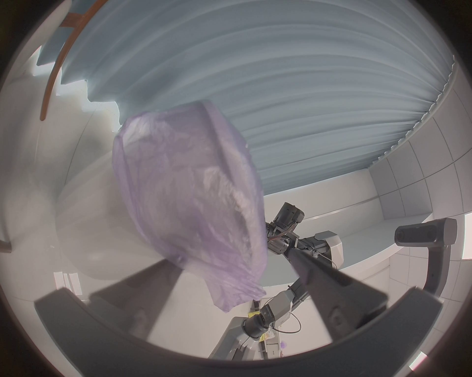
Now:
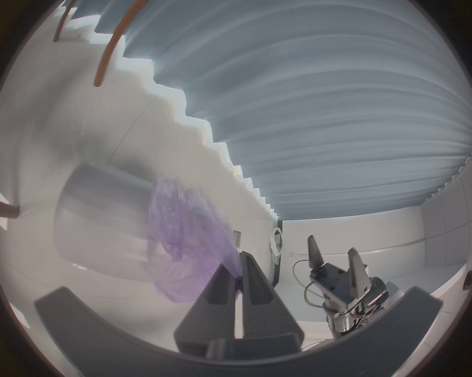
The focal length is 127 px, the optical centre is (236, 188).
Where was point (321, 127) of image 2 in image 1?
[243, 113]
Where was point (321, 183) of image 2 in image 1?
[261, 161]
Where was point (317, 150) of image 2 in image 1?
[245, 134]
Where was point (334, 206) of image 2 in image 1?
[282, 179]
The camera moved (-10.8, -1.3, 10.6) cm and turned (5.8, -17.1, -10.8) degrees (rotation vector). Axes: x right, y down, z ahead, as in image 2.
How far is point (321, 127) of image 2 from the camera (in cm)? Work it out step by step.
Same point in image 1: (243, 113)
Lens distortion: too large to triangulate
Estimated depth ~ 49.1 cm
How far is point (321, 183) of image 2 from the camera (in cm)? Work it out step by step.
Same point in image 1: (261, 161)
Lens distortion: too large to triangulate
Estimated depth ~ 88.0 cm
